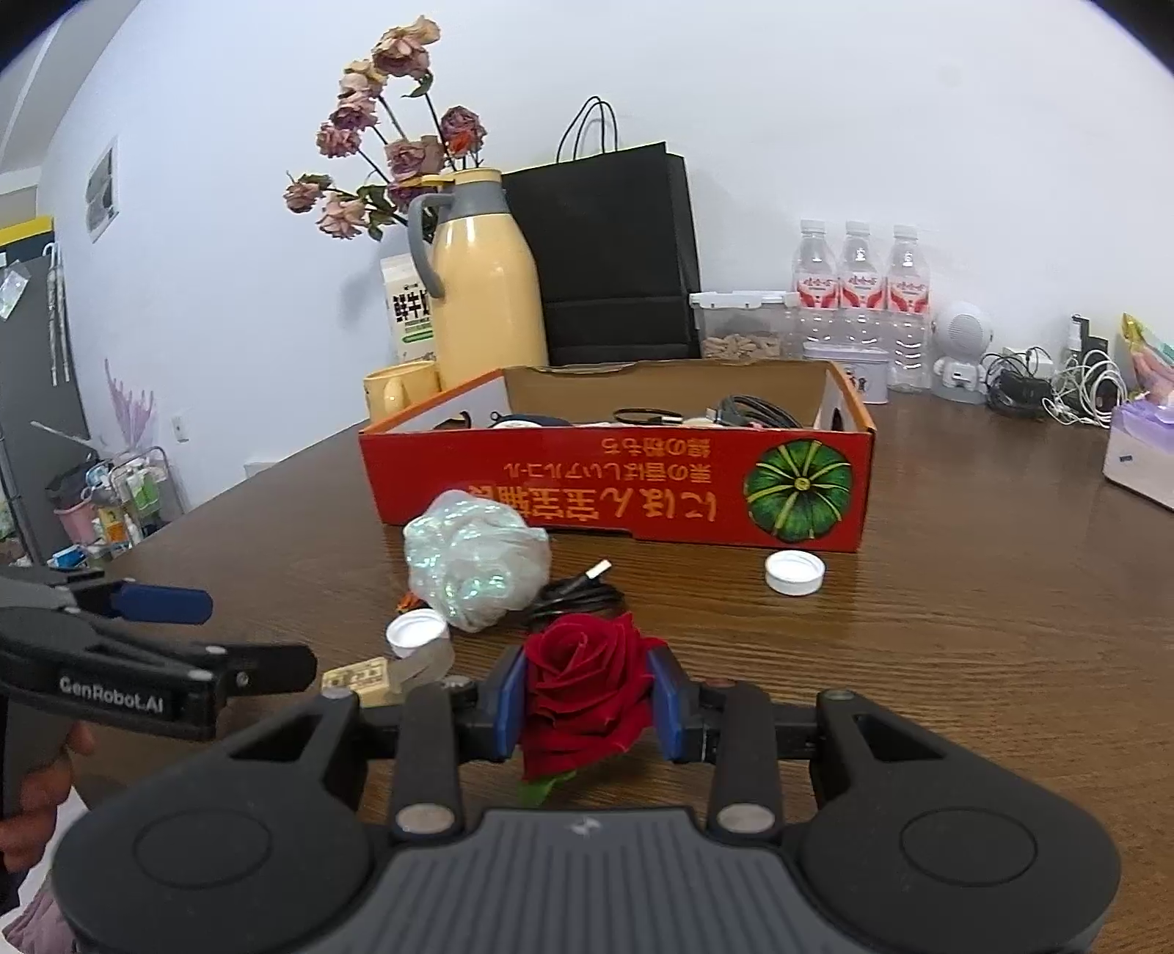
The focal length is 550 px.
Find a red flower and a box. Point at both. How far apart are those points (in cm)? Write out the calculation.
Red flower: pixel (588, 680), depth ~ 12.6 cm
Box: pixel (690, 485), depth ~ 29.2 cm
Offset across the image ~ 8.1 cm
Depth offset = 29.2 - 12.6 = 16.6 cm
Distance = sqrt(offset across the image**2 + depth offset**2) = sqrt(8.1**2 + 16.6**2) = 18.5 cm
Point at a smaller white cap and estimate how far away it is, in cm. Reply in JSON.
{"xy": [792, 571], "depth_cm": 25.7}
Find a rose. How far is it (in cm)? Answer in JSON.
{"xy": [462, 130], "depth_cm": 51.1}
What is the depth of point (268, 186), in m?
0.879
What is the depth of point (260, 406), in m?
1.168
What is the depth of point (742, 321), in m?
0.588
